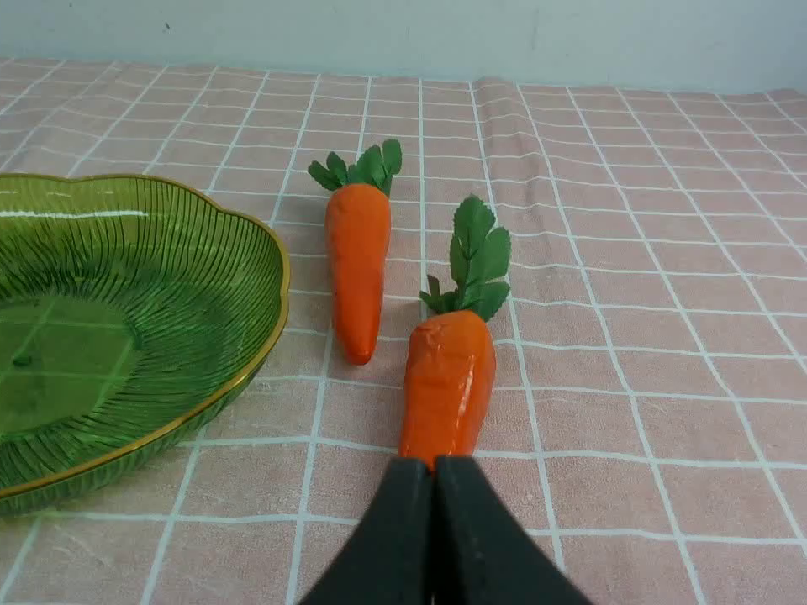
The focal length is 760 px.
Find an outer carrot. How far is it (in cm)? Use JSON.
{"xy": [452, 351], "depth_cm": 31.9}
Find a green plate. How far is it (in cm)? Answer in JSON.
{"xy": [71, 301], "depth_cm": 39.2}
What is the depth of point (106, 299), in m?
0.394
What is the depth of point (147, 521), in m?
0.280
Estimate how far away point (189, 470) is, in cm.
30.1
